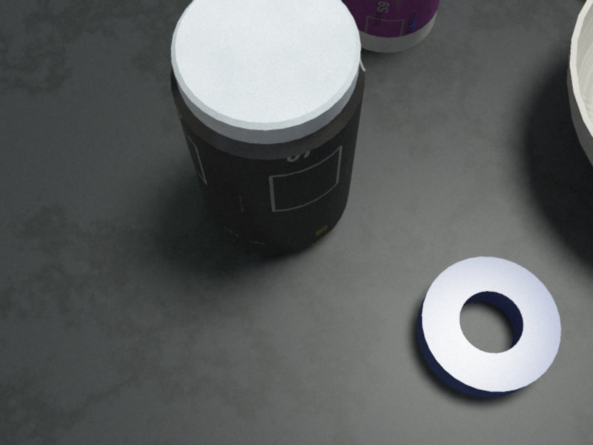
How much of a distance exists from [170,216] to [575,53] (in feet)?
0.75

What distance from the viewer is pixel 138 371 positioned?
37.7 cm

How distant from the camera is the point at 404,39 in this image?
439 millimetres

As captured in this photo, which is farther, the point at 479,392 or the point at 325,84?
the point at 479,392

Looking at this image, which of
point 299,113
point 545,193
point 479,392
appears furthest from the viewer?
point 545,193

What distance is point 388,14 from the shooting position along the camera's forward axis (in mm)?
415

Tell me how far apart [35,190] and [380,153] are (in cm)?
19.7

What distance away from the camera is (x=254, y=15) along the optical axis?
292mm

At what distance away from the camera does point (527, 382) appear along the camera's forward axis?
354 mm

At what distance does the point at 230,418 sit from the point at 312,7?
7.96 inches

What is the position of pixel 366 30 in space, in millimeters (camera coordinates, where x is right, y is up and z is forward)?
(41, 113, 433)

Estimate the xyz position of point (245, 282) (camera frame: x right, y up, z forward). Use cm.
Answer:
(-2.7, -3.2, 39.4)

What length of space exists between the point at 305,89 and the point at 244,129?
2.8cm

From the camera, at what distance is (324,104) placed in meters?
0.28

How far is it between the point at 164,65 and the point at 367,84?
0.12m

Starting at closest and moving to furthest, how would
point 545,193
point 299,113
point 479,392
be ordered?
point 299,113 < point 479,392 < point 545,193

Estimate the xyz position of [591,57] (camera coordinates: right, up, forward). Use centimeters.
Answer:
(16.4, 9.2, 40.9)

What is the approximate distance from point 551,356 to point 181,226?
0.668ft

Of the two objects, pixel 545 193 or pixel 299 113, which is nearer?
pixel 299 113

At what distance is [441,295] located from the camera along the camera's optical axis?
371mm

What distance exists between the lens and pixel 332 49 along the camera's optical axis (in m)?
0.29

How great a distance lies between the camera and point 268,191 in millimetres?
319

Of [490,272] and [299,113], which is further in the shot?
[490,272]
